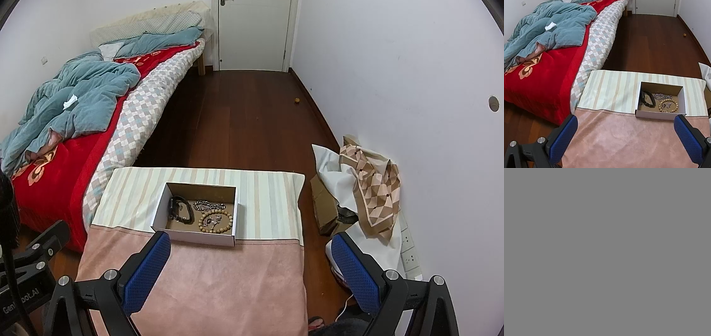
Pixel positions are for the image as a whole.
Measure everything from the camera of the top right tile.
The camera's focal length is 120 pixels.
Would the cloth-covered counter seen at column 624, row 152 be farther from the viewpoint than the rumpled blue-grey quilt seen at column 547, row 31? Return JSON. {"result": false}
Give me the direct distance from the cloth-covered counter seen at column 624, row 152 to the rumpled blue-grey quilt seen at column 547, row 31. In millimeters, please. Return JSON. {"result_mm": 849}
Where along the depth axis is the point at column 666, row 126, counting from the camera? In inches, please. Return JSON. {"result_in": 14.6}
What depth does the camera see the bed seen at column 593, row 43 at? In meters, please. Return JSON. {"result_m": 0.695}
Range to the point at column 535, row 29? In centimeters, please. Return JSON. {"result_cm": 75.7}
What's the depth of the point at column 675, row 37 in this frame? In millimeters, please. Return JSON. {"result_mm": 1367}
